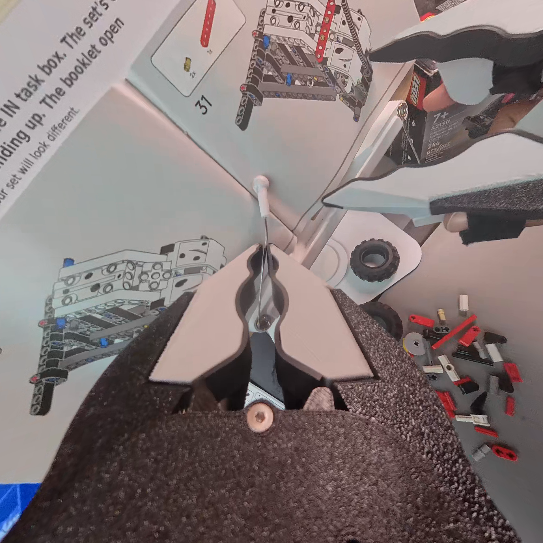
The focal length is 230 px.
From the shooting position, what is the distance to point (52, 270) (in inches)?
4.07

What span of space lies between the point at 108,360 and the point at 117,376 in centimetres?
7.8

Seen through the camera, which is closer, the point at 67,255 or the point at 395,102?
the point at 67,255

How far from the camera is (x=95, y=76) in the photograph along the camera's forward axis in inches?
3.94

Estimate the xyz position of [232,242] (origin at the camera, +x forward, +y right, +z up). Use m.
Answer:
(0.137, -0.024, 0.017)

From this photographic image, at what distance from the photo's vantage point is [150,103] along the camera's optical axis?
4.31 inches

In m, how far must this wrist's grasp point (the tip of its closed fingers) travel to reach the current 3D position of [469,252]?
0.254

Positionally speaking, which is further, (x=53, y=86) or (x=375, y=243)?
(x=375, y=243)

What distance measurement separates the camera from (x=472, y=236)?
121mm

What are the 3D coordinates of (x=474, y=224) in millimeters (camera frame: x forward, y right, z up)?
(116, 103, 24)

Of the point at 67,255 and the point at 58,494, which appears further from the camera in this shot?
the point at 67,255

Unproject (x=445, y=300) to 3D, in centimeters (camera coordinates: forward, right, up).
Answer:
(25.6, 19.5, -3.3)

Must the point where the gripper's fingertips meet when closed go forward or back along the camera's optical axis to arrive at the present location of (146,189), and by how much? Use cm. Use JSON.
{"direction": "back", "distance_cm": 4.1}

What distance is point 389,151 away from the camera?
0.338 meters

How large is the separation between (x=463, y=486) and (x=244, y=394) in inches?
11.23

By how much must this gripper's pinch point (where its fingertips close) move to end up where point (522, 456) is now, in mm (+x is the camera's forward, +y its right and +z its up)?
(41, 213, -171)

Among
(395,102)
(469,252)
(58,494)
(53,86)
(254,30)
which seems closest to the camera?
(58,494)

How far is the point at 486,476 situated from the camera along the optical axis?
0.197 m

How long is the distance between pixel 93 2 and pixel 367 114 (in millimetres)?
166

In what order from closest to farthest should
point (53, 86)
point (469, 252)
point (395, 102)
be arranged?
point (53, 86)
point (395, 102)
point (469, 252)

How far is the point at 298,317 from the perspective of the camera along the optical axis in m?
0.084

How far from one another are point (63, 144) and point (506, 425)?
36.7cm

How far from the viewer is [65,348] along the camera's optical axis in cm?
11.3

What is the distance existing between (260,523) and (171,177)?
0.129 metres

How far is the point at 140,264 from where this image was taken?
4.66 inches

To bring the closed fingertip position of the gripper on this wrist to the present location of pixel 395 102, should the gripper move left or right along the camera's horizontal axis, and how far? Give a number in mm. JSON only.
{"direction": "right", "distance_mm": 95}

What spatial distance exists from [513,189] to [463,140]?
0.239m
